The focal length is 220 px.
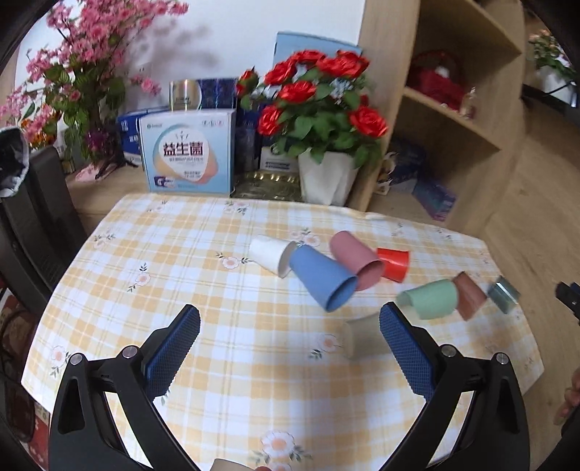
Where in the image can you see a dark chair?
(33, 225)

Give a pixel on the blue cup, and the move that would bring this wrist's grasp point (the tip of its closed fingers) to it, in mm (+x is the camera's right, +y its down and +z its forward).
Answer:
[323,277], offset (51, 20, 193)

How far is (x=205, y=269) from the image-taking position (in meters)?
0.38

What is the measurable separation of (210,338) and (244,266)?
0.15 metres

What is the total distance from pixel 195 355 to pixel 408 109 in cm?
97.3

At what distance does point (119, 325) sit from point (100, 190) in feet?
2.00

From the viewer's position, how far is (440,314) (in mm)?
321

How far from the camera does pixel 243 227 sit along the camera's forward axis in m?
0.48

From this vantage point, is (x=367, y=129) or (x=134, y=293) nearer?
(x=134, y=293)

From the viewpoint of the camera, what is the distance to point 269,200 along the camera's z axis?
0.63m

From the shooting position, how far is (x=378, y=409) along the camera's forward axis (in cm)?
22.5

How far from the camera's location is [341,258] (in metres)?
0.39

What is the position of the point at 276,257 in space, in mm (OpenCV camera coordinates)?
(-20, 27, 356)

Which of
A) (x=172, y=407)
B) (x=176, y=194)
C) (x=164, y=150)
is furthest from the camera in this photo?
(x=176, y=194)

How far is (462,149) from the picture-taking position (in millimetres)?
581

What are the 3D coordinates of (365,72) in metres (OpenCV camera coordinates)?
(0.226, -0.492, 0.487)

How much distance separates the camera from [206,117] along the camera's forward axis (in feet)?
1.56

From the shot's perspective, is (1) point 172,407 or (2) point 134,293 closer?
(1) point 172,407

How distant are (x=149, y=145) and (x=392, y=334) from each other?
0.68 m
